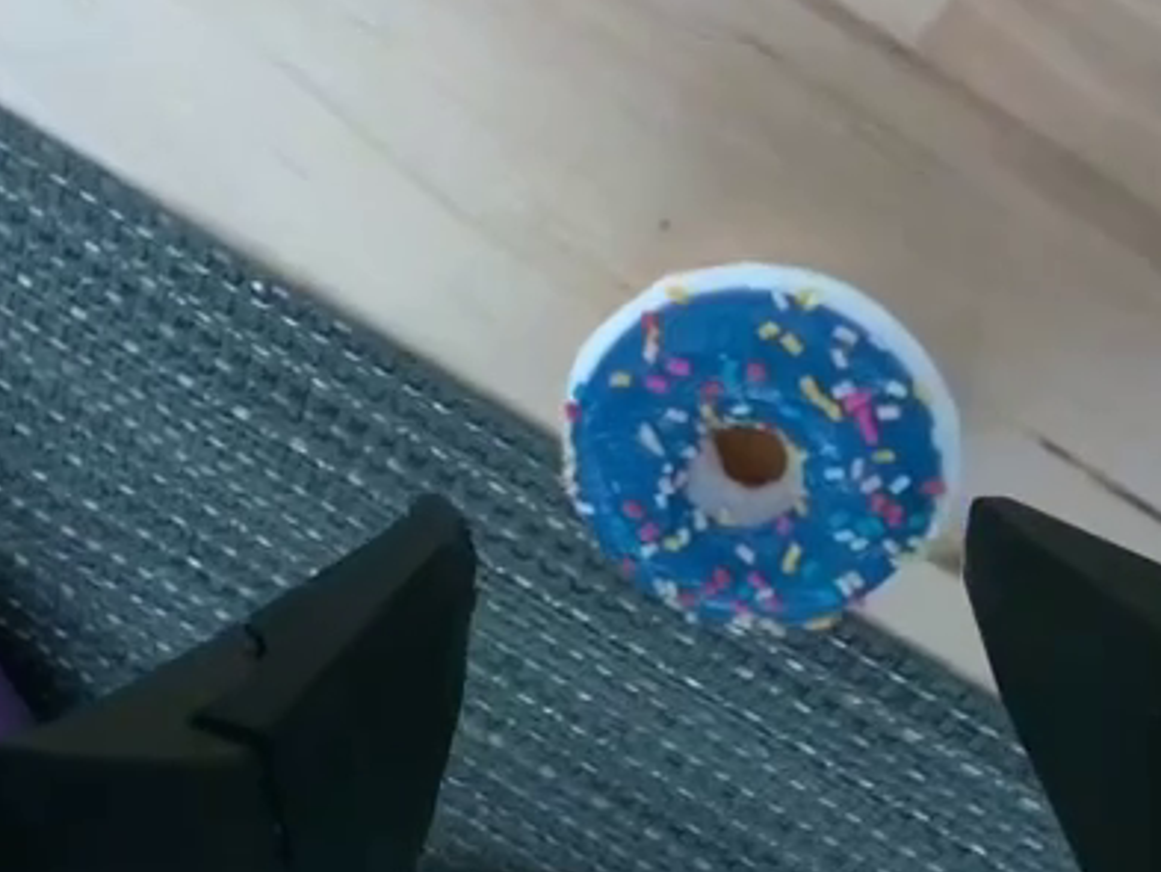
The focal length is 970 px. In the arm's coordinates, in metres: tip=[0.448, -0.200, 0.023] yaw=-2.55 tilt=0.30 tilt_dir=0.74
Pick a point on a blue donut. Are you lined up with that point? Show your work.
Blue donut: at (760, 450)
Going straight down, the gripper lands at: (745, 495)
Gap right in the image ~ 0.001 m
Gap up in the image ~ 0.004 m
Image right, in the arm's axes = (cos(yaw), sin(yaw)) = (cos(-2.55), sin(-2.55)) = (-0.830, -0.558)
Image up, in the arm's axes = (-sin(yaw), cos(yaw)) = (0.558, -0.830)
Move = gap right * image right + gap up * image up = 0.001 * (-0.830, -0.558) + 0.004 * (0.558, -0.830) = (0.001, -0.004) m
Target = tip + move = (0.448, -0.200) + (0.001, -0.004) = (0.449, -0.204) m
Length of the move = sqrt(0.001**2 + (-0.004)**2) = 0.004 m
Lined up (within 0.02 m)? 0.004 < 0.02, so yes
